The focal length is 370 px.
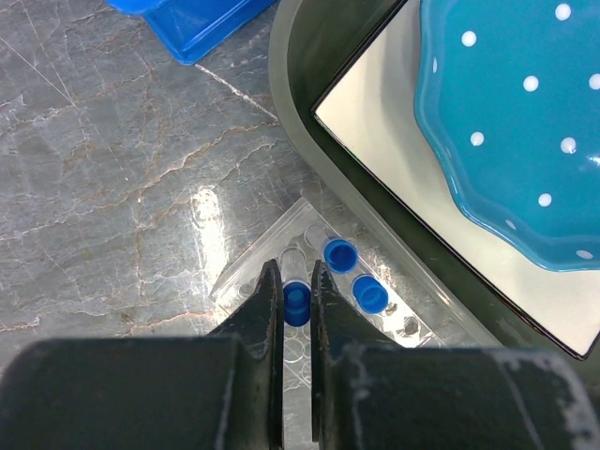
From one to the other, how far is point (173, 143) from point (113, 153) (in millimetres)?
36

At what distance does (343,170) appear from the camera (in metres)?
0.190

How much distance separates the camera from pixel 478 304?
21.8 centimetres

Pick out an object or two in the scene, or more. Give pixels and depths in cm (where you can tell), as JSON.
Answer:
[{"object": "blue-capped vial", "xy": [296, 304], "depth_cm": 13.1}, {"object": "clear rack", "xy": [246, 273]}]

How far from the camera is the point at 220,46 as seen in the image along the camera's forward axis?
8.40 inches

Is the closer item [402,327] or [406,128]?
[406,128]

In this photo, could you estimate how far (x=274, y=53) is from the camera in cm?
15.7

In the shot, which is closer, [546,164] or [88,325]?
[546,164]

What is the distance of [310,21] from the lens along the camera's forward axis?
0.175m

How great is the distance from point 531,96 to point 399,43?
71 millimetres

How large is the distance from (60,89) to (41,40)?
1.07 inches

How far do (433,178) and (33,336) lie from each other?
26.1cm

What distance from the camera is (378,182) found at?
0.197m

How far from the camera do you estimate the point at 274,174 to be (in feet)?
0.743

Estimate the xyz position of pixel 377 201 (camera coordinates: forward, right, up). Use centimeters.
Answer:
(19.8, 3.9, 1.4)

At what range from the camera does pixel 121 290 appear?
0.752 ft

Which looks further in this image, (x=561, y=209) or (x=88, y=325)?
(x=88, y=325)

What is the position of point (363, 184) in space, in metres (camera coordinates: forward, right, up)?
(0.195, 0.031, 0.023)
